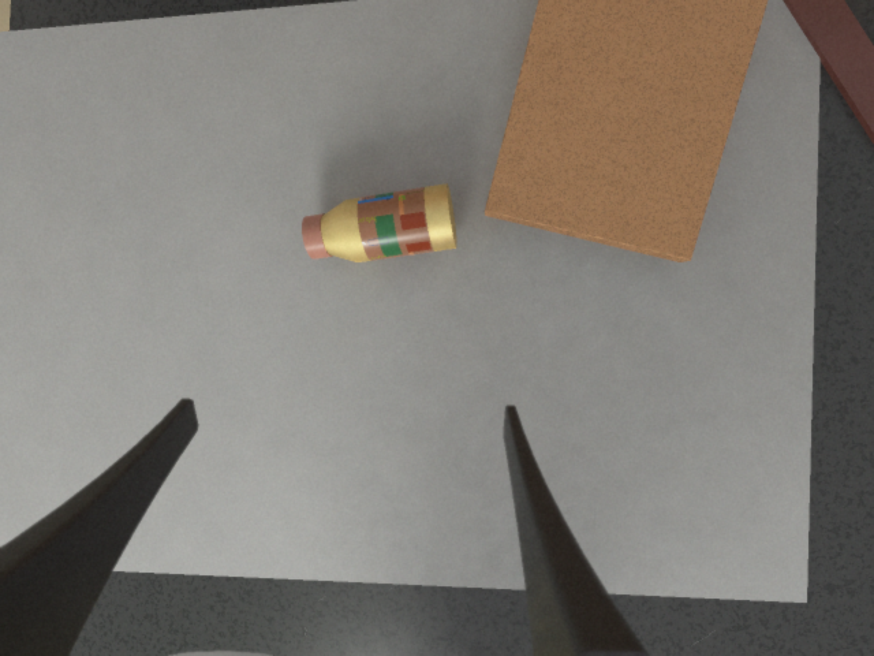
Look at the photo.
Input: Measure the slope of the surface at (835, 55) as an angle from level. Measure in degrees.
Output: 1
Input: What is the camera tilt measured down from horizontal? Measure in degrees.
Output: 82
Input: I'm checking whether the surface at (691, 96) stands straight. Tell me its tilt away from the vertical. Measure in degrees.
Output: 90
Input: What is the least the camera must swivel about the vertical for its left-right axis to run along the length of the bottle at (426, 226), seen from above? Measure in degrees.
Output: 8
